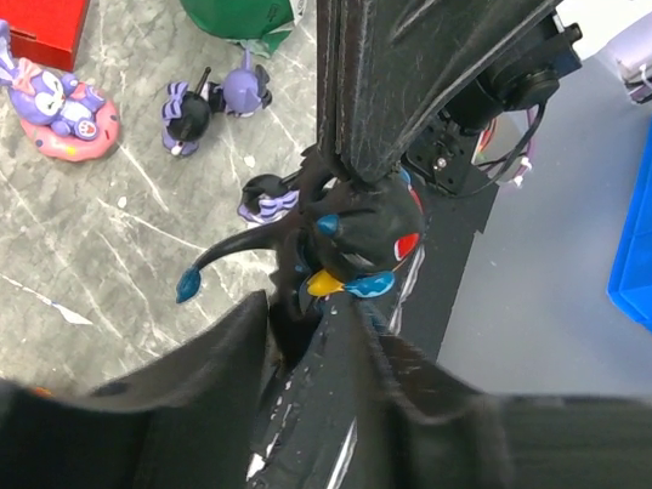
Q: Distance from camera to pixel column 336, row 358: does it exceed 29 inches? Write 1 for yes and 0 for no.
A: 0
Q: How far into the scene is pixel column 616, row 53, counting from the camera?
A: About 26.6 inches
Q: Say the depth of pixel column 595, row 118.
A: About 24.5 inches
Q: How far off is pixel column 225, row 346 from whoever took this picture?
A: About 3.9 inches
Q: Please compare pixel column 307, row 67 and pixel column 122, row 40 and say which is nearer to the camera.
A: Pixel column 122, row 40
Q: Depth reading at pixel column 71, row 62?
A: About 13.8 inches
